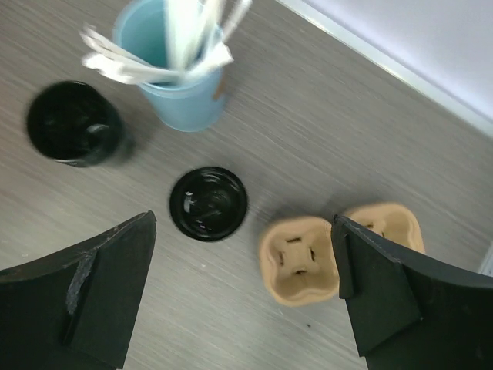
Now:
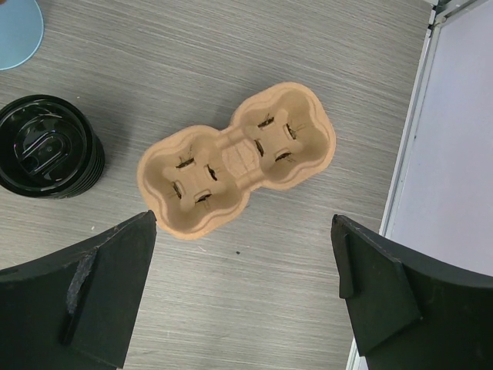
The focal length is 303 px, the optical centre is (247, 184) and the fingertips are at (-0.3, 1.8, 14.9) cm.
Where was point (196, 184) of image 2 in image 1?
[296, 259]
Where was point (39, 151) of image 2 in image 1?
[203, 205]
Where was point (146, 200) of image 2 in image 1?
[263, 263]
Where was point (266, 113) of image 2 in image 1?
[371, 221]
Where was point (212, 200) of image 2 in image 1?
[308, 277]
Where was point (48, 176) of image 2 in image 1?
[202, 224]
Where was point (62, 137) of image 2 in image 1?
[223, 199]
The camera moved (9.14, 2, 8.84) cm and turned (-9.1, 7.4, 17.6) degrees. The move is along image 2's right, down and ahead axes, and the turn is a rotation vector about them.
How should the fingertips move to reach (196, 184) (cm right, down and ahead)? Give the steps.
In image 1: (296, 259)
Lens distortion: small
Corrected for the turn = (296, 259) rotated by (9.1, -7.4, -17.6) degrees = (269, 198)
Disparity in x = 269 - 196 = 73 px
Pixels from centre = 269 - 247 = 22 px
Depth = (focal length · move right - pixels from centre · move ahead) / disparity = (303 · 9.14 - 22 · 8.84) / 73 = (2769.42 - 194.48) / 73 = 2574.94 / 73 = 35.3 cm
Right of the camera = (x - centre x) · depth / focal length = (196 - 247) · 35.3 / 303 = -5.9 cm
Down from the camera = (y - centre y) · depth / focal length = (184 - 184) · 35.3 / 303 = 0.0 cm
Offset = (right, down, depth) - fingertips = (-5.9, 0.0, 35.3) - (-0.3, 1.8, 14.9) = (-5.6, -1.8, 20.4) cm
Would the fingertips close on that exact spot? no
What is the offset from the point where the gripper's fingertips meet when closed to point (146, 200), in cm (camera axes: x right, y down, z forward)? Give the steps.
In image 1: (263, 263)
Lens distortion: small
Corrected for the turn = (263, 263) rotated by (9.1, -7.4, -17.6) degrees = (240, 211)
Disparity in x = 240 - 146 = 94 px
Pixels from centre = 240 - 247 = -7 px
Depth = (focal length · move right - pixels from centre · move ahead) / disparity = (303 · 9.14 - (-7) · 8.84) / 94 = (2769.42 - (-61.88)) / 94 = 2831.3 / 94 = 30.1 cm
Right of the camera = (x - centre x) · depth / focal length = (146 - 247) · 30.1 / 303 = -10.0 cm
Down from the camera = (y - centre y) · depth / focal length = (200 - 184) · 30.1 / 303 = 1.6 cm
Offset = (right, down, depth) - fingertips = (-10.0, 1.6, 30.1) - (-0.3, 1.8, 14.9) = (-9.7, -0.2, 15.2) cm
Would the fingertips close on that exact spot? no
